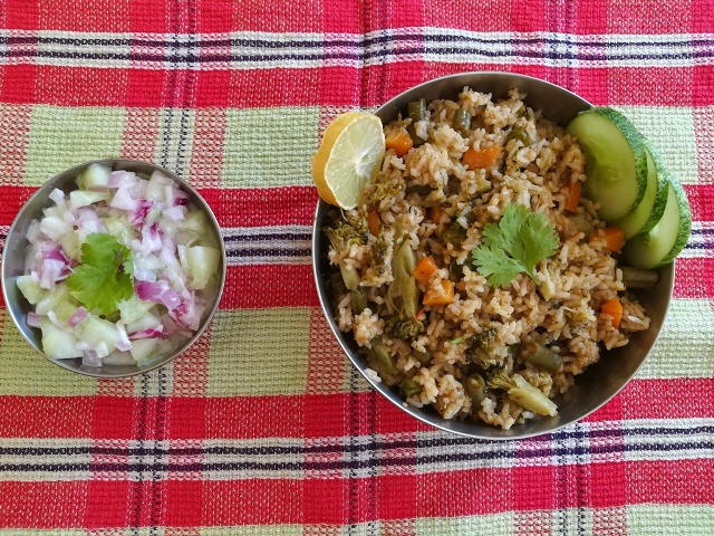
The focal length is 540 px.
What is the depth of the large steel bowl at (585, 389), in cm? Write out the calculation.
Opposite edges: (493, 72), (493, 440)
Actual span ≈ 21.0 cm
Apparent span = 440 - 72 = 368 px
Distance from the camera = focal length * actual span / apparent span = 540 * 21.0 / 368 = 30.8 cm
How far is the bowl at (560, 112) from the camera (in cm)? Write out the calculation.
Opposite edges: (493, 72), (493, 440)
Actual span ≈ 21.0 cm
Apparent span = 440 - 72 = 368 px
Distance from the camera = focal length * actual span / apparent span = 540 * 21.0 / 368 = 30.8 cm
